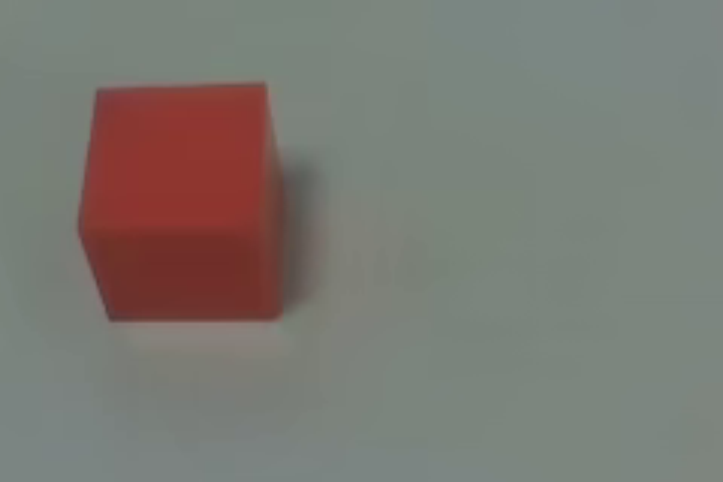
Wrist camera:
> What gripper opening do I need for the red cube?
4.5 centimetres
